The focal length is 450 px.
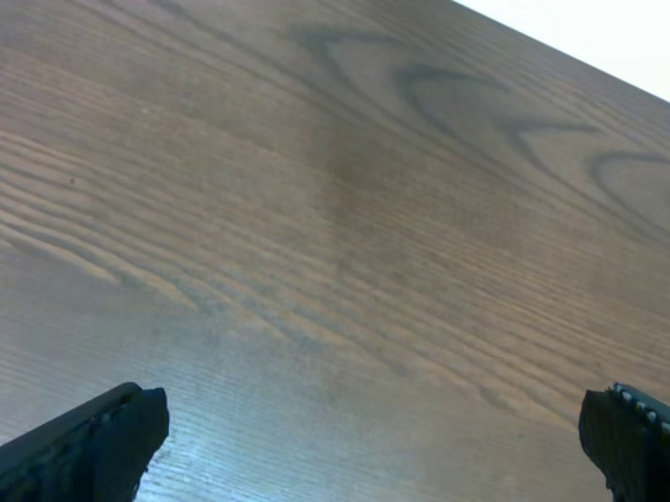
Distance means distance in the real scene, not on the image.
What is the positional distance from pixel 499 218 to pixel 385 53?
18.3 centimetres

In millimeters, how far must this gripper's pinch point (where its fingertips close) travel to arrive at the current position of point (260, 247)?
290

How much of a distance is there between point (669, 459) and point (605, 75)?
1.588 feet

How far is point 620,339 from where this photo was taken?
39.8cm

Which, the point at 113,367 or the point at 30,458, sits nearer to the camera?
the point at 30,458

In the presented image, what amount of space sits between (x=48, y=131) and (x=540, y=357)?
44.6 cm

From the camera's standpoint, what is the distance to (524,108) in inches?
16.62

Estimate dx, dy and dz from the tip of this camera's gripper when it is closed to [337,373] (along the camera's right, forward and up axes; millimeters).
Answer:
(-6, 272, -64)

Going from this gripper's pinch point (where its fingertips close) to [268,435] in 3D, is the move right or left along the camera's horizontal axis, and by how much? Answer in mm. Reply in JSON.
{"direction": "left", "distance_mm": 58}

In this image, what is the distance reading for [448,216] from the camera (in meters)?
0.397

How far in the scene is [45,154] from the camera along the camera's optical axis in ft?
1.207

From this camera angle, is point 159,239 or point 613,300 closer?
point 159,239

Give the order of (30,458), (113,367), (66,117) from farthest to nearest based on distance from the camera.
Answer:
(66,117)
(113,367)
(30,458)

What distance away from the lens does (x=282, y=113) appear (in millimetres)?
394

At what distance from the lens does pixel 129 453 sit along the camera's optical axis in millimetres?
88

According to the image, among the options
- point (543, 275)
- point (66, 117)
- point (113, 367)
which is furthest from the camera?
point (543, 275)

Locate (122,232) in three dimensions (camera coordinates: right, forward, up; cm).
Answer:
(-16.3, 36.5, 1.4)

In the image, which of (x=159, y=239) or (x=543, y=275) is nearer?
(x=159, y=239)

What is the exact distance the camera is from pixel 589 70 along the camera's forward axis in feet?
1.436

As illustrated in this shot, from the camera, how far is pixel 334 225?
0.384m

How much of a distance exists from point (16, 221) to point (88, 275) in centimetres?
6.6

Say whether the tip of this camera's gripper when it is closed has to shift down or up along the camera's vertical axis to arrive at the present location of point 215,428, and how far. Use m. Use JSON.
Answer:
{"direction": "down", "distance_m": 0.101}

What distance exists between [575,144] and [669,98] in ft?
0.419

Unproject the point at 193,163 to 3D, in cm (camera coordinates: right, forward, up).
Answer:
(-11.3, 37.9, 7.1)

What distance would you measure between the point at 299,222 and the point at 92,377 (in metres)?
0.191

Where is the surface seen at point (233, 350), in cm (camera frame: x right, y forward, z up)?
(-7.7, 36.1, -7.8)

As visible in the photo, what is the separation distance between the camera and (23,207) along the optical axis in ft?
1.183
